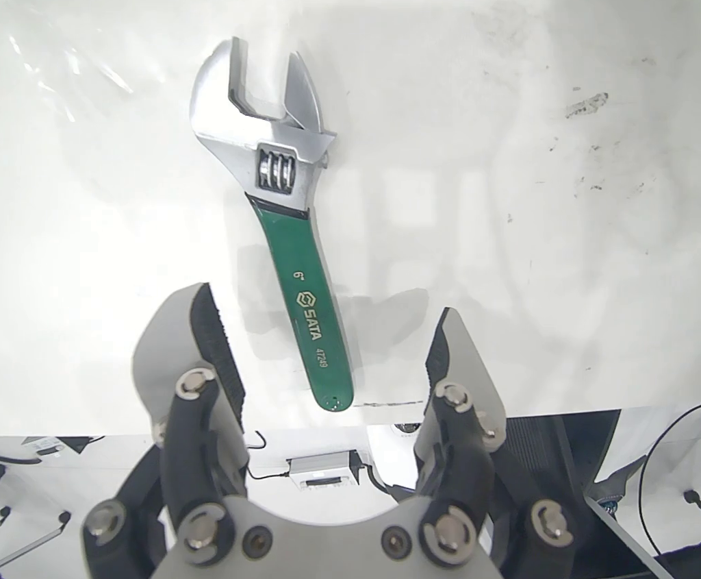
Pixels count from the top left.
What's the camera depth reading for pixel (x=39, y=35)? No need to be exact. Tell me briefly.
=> 0.09 metres.
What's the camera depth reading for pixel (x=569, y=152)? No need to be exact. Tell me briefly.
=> 0.11 metres.
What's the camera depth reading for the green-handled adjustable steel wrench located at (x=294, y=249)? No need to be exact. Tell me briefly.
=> 0.12 metres.
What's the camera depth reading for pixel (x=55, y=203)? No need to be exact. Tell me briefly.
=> 0.12 metres.
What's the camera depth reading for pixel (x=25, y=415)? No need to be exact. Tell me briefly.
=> 0.18 metres.
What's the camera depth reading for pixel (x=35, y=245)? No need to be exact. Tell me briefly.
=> 0.12 metres.
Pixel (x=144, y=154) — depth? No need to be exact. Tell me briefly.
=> Looks like 0.11 metres.
